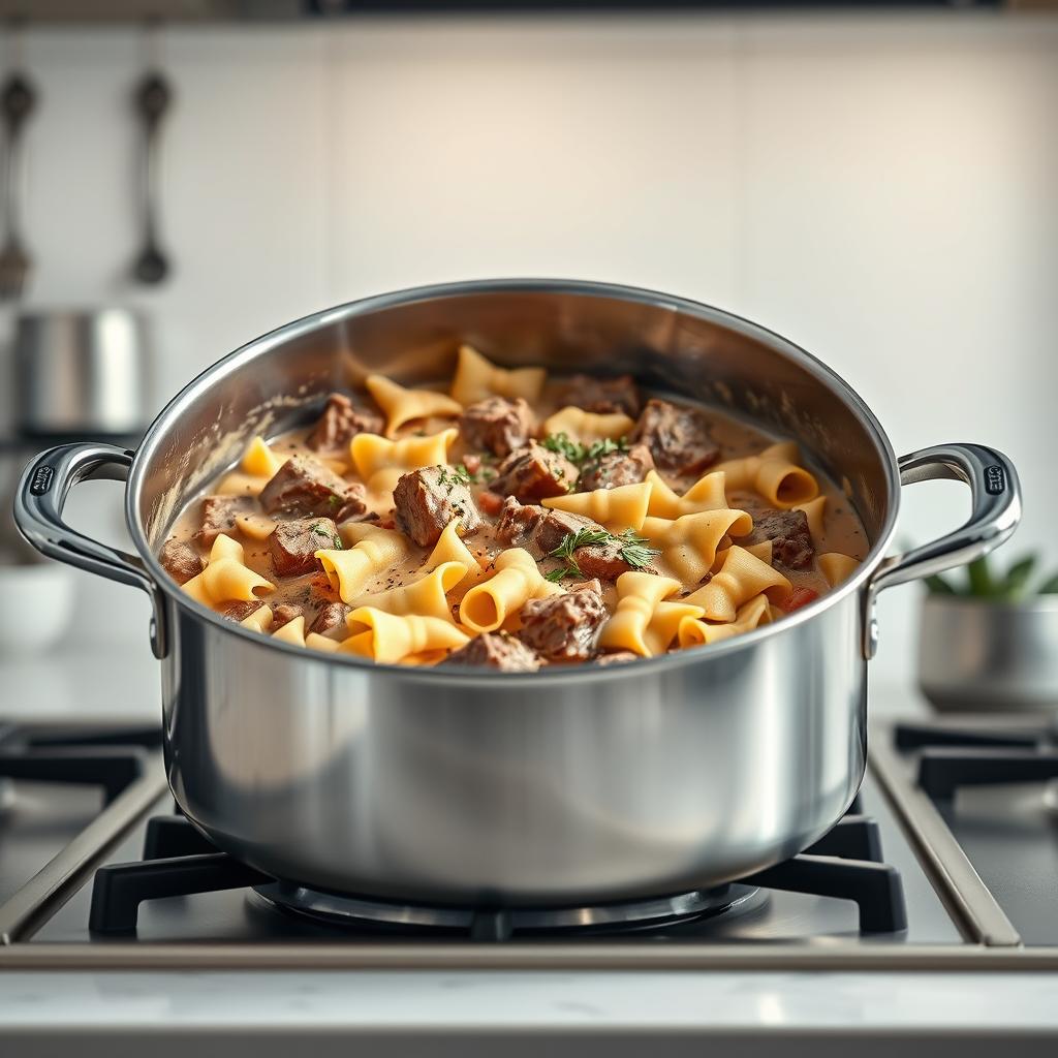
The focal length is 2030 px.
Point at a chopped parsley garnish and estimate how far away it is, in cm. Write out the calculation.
Pixel: (597, 537)
Edges: (548, 555), (658, 552)
Size in the image = √((658 − 548)² + (555 − 552)²) = 110 px
Real size ≈ 4.5 cm
Depth = focal length × real size ÷ size in the image = 2030 × 4.5 ÷ 110 = 83.0 cm
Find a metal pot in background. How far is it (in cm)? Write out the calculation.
Pixel: (82, 375)
Edges: (14, 385), (151, 363)
Size in the image = √((151 − 14)² + (385 − 363)²) = 139 px
Real size ≈ 11.7 cm
Depth = focal length × real size ÷ size in the image = 2030 × 11.7 ÷ 139 = 170.9 cm
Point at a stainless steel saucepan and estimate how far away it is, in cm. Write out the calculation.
Pixel: (504, 733)
Edges: (38, 547), (1008, 532)
Size in the image = √((1008 − 38)² + (547 − 532)²) = 970 px
Real size ≈ 34.4 cm
Depth = focal length × real size ÷ size in the image = 2030 × 34.4 ÷ 970 = 72.0 cm
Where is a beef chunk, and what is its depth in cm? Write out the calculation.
Pixel: (311, 491)
Edges: (266, 485), (363, 499)
Size in the image = √((363 − 266)² + (499 − 485)²) = 98 px
Real size ≈ 4.2 cm
Depth = focal length × real size ÷ size in the image = 2030 × 4.2 ÷ 98 = 87.0 cm
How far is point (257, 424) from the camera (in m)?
0.913
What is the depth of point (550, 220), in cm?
175.2
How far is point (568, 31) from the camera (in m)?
1.724
